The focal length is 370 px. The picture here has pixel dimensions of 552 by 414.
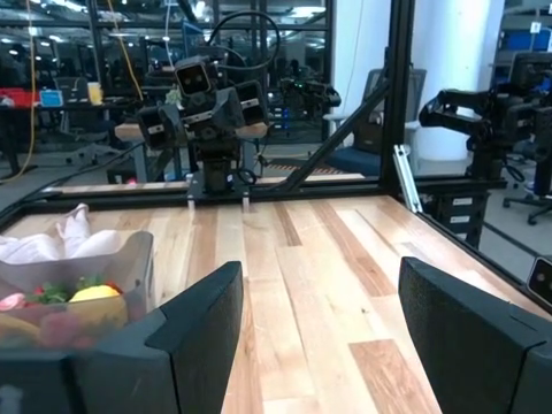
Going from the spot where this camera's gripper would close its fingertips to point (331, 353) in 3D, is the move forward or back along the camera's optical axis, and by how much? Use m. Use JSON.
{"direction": "forward", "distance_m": 0.234}

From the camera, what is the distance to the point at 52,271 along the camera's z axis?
412mm

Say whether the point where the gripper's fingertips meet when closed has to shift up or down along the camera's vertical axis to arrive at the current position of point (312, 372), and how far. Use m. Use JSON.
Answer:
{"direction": "down", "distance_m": 0.124}

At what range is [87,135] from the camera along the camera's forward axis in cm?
450.9

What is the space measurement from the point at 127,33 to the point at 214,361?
465.1 cm

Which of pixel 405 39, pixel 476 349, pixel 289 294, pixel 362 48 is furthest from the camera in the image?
pixel 362 48

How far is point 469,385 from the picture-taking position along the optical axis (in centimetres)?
7.1

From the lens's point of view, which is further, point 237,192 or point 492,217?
point 492,217

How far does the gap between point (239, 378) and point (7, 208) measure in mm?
598

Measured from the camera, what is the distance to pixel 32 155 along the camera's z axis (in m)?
4.425

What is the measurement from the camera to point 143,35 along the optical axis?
404.6 cm

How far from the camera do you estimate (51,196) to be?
751 mm

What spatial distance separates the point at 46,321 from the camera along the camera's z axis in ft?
0.936

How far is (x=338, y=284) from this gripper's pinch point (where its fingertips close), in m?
0.364

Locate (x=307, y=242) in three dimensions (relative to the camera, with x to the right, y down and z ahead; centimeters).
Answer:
(5.0, 5.5, 57.9)

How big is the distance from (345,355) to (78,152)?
4.923 metres

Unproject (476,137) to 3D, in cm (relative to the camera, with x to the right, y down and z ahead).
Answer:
(44.3, -15.4, 80.9)

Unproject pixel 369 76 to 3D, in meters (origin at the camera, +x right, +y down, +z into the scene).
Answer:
(0.703, -0.976, 2.774)

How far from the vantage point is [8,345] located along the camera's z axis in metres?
0.285

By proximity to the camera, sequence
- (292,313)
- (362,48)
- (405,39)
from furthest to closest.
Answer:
(362,48) > (405,39) > (292,313)

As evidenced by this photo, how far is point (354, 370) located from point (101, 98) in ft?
13.666

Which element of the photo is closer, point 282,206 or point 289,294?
point 289,294

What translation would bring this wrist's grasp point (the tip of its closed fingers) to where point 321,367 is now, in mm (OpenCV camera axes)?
(28, 122, 218)

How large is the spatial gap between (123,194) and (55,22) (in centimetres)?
422.9

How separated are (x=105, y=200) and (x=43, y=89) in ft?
12.420

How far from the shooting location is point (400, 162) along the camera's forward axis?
74.9cm

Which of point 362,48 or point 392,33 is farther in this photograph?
point 362,48
